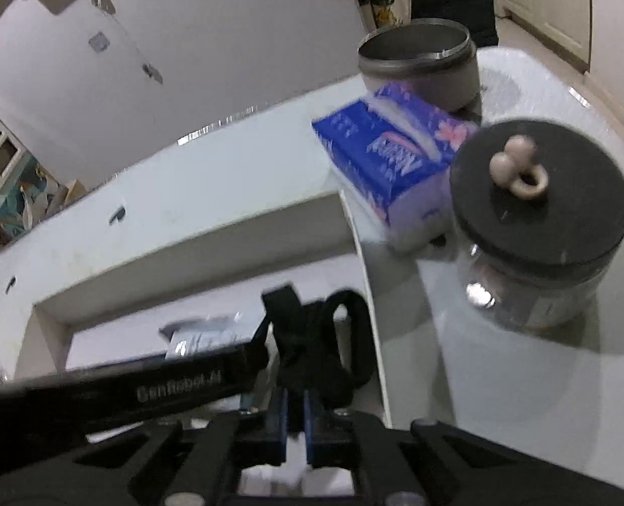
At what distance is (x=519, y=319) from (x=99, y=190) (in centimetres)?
53.6

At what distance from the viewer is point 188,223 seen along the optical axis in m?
0.35

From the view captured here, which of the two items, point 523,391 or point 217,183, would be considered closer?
point 523,391

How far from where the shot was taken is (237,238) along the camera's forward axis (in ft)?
0.85

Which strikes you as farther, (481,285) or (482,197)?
(481,285)

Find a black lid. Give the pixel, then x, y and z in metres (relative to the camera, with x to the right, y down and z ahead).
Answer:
[536, 214], at (0.101, -0.020, 0.148)

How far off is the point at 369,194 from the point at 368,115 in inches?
2.65

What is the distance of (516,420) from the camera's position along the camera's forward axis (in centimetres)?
16.6

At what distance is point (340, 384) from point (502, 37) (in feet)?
7.79

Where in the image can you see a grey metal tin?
[421, 63]

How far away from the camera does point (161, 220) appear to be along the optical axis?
1.240ft

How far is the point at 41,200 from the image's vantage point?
41.60 inches

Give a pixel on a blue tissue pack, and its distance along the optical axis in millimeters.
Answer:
[390,154], 225 millimeters

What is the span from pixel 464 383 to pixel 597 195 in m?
0.12

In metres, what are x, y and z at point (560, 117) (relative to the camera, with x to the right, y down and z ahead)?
(0.228, -0.133, 0.276)

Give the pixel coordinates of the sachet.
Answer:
(199, 338)

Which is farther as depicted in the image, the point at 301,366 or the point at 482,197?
the point at 301,366

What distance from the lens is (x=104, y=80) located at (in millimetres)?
914

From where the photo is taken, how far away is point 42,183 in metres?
1.07

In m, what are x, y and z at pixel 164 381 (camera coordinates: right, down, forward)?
(-0.051, 0.043, 0.117)

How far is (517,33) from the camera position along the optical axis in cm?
174.1
